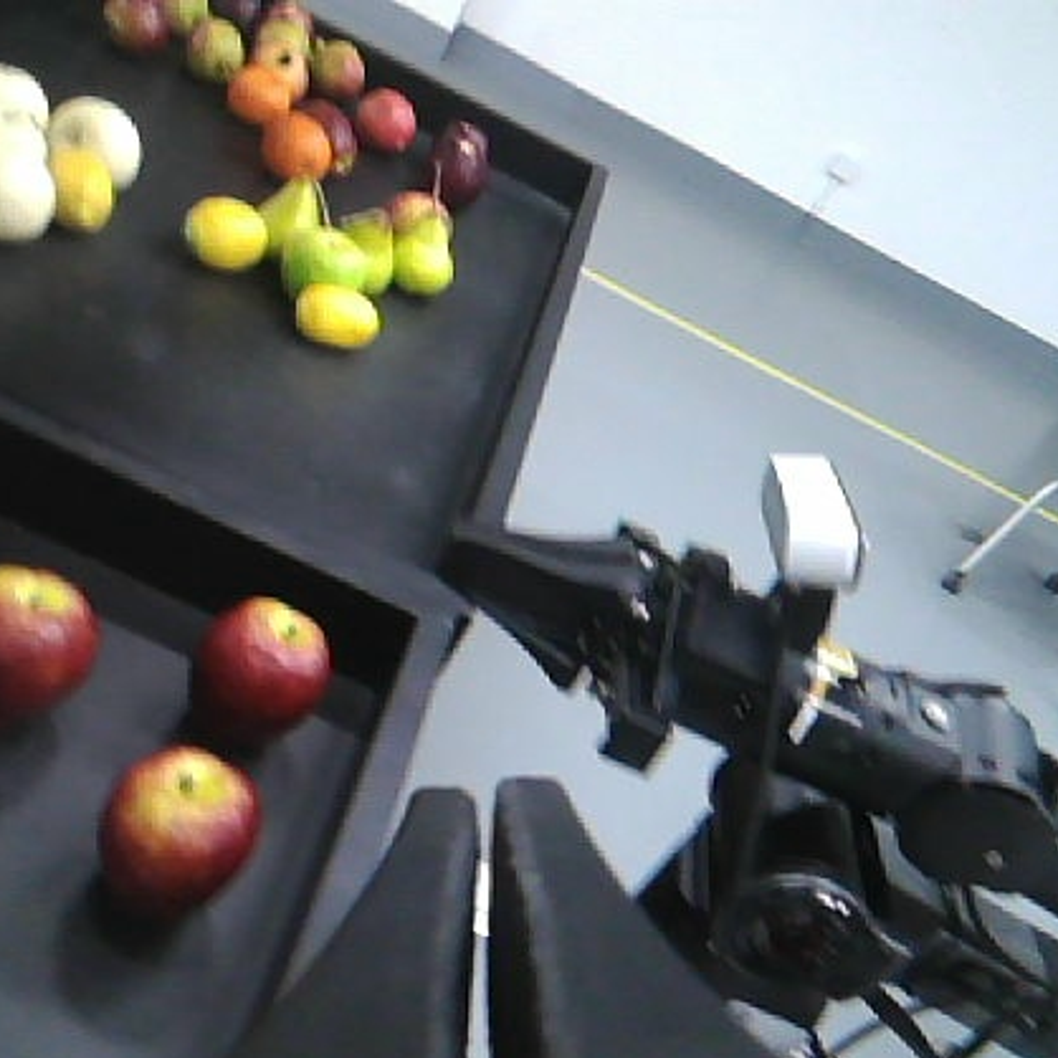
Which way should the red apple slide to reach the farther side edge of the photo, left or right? right
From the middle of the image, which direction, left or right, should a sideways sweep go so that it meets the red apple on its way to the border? left
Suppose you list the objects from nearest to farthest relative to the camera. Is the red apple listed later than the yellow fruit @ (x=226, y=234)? no
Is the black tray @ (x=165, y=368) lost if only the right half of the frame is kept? yes
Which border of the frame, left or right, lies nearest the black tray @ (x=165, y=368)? left
